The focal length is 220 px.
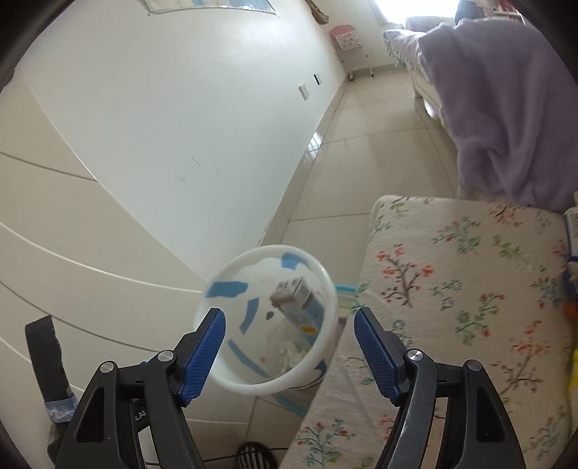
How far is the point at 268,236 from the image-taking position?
0.727m

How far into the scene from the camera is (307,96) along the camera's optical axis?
3.336ft

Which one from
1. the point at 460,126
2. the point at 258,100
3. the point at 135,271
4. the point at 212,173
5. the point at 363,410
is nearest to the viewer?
the point at 363,410

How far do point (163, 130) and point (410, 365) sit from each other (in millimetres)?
574

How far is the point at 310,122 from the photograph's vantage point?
1.040 meters

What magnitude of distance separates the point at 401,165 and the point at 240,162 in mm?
601

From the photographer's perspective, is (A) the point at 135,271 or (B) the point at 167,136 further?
(B) the point at 167,136

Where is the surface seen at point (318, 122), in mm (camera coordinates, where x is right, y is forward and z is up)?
(162, 1122, 761)

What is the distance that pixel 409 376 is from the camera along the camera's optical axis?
65 mm

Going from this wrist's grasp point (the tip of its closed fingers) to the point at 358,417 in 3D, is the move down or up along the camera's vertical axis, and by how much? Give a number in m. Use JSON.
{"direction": "down", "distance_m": 0.082}

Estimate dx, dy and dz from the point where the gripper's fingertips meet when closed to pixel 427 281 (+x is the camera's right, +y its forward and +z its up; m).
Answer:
(0.113, 0.031, 0.013)

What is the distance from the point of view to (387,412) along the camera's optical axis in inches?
4.61

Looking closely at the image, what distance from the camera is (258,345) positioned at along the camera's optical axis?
1.203ft

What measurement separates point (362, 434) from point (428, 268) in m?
0.145

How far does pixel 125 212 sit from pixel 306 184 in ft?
2.540

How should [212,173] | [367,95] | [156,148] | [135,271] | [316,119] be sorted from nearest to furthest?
[135,271]
[156,148]
[212,173]
[316,119]
[367,95]

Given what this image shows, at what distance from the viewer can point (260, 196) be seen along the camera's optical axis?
700mm

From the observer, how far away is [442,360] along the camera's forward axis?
0.120 m

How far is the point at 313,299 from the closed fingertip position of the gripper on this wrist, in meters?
0.135

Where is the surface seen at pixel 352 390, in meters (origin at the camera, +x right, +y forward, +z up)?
(0.046, 0.139, -0.102)

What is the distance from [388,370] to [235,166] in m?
0.644

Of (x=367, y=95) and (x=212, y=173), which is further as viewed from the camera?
(x=367, y=95)

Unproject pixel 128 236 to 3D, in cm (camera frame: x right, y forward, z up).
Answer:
(-23.9, 26.5, 2.6)

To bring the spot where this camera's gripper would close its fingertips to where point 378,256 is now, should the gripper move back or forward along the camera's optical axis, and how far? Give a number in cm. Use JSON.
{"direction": "forward", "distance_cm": 6.8}

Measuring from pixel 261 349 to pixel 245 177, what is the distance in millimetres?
494

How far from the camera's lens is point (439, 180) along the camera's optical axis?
2.021 ft

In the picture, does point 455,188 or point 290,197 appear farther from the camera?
point 290,197
